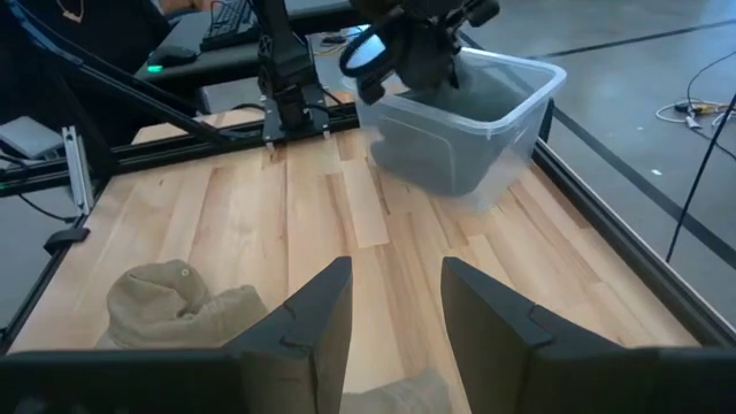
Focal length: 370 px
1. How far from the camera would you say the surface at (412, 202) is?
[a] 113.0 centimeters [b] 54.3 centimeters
[b]
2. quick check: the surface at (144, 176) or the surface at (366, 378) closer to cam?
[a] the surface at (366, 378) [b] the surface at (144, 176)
[a]
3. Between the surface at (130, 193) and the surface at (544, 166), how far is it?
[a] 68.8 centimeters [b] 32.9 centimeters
[a]
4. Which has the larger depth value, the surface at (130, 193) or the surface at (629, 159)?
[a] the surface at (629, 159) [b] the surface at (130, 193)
[a]
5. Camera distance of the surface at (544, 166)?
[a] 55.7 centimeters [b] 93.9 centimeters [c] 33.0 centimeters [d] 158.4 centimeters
[a]
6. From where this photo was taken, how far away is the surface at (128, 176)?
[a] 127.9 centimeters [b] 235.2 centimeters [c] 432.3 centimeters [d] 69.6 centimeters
[d]
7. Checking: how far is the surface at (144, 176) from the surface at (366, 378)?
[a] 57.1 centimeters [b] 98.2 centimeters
[a]
